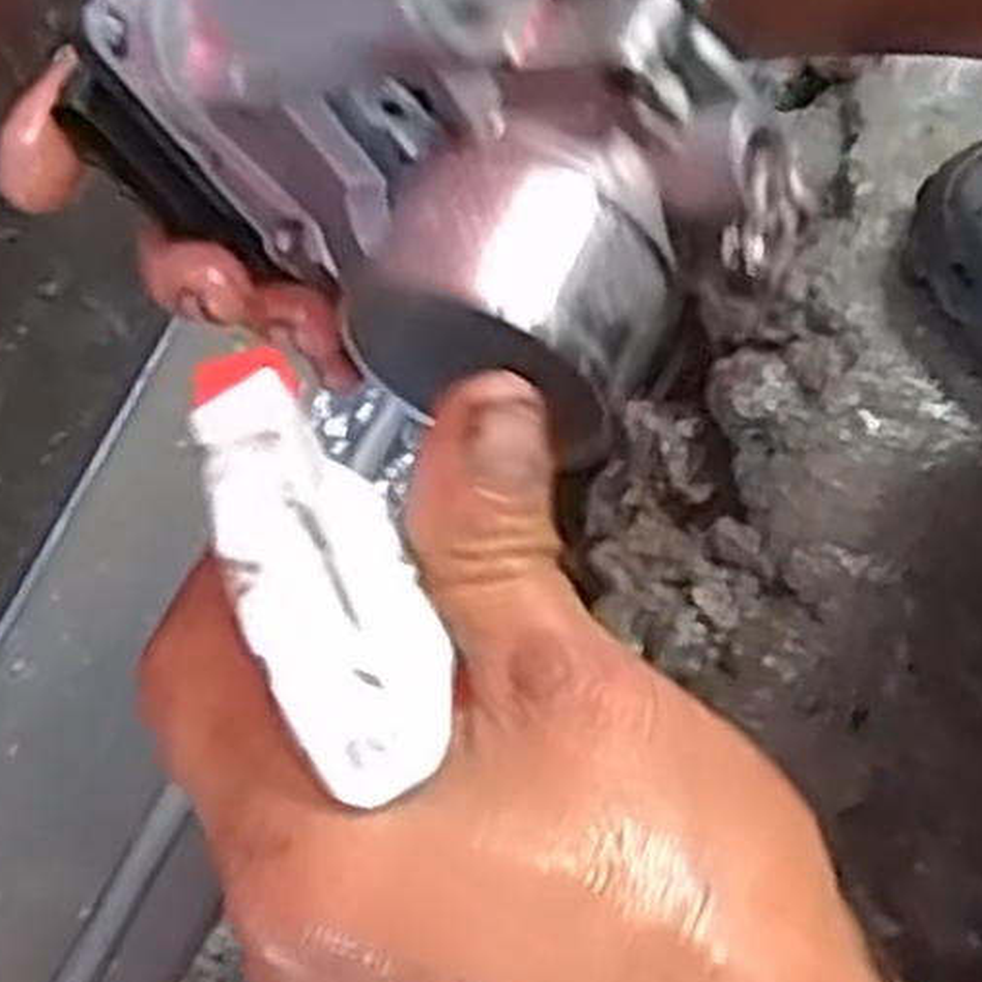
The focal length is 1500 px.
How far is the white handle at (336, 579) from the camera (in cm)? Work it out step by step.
Endpoints: (218, 358), (413, 794)
Real size ≈ 7.1 cm
Size in pixels = √((413 - 218)² + (794 - 358)²) = 478 px
Distance = focal length × real size / size in pixels = 1500 × 7.1 / 478 = 22.3 cm
